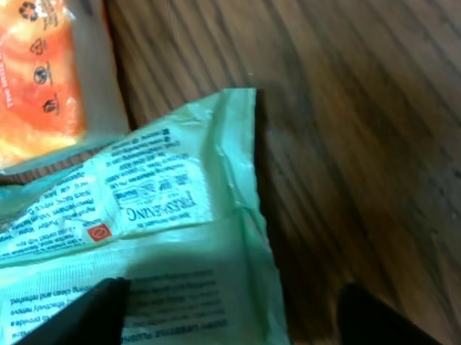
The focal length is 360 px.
The lateral move that lines the hand up with the packet at (145,217) is 2.3 centimeters left.
Depth-wise, along the approach, the packet at (145,217) lies in front of the fingers by 0.9 centimeters.
To point right at the packet at (145,217), the image-frame shift for the gripper is up.
